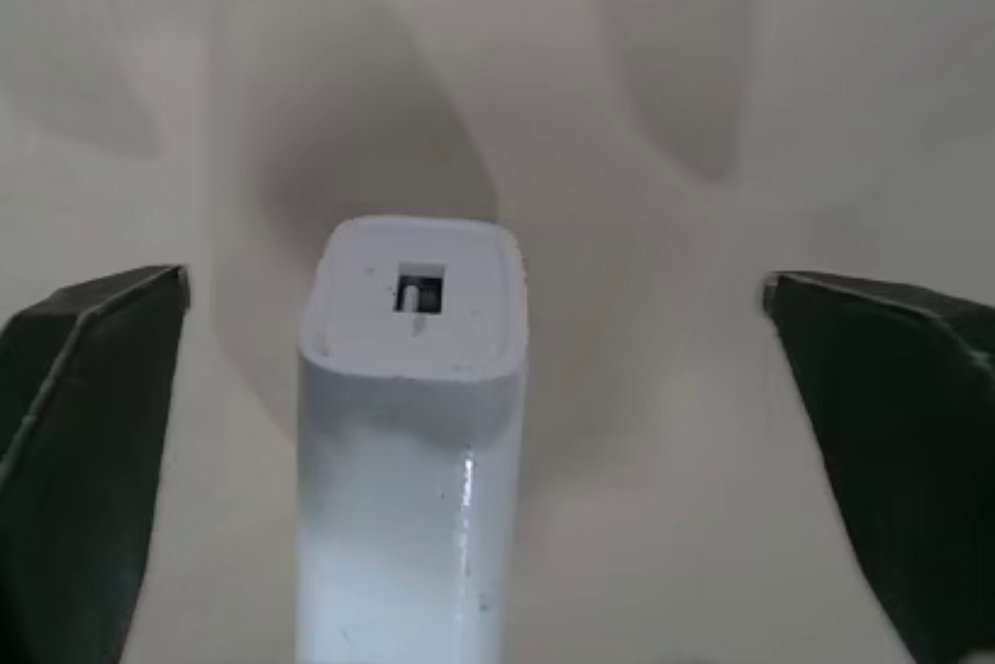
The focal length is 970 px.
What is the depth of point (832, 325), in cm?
9.3
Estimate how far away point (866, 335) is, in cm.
8.6
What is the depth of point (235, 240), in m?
0.13
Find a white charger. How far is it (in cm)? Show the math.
Position in the image: (415, 316)
Endpoints: (298, 475), (515, 482)
Apparent span = √((515 - 298)² + (482 - 475)²) = 217 px
Real span ≈ 2.1 cm
Distance from the camera = focal length × real span / apparent span = 970 × 2.1 / 217 = 9.4 cm
